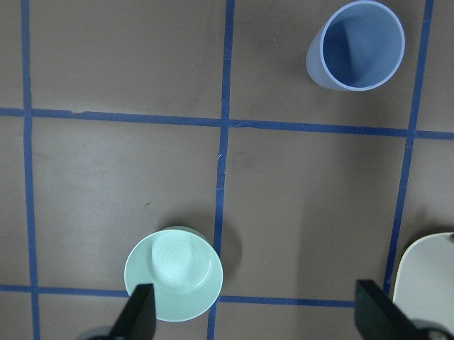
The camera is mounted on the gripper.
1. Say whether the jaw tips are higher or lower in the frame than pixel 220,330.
higher
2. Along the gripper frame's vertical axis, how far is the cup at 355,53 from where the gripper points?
16.9 cm up
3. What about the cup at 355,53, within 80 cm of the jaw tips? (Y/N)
Y
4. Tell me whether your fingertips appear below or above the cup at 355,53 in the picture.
below
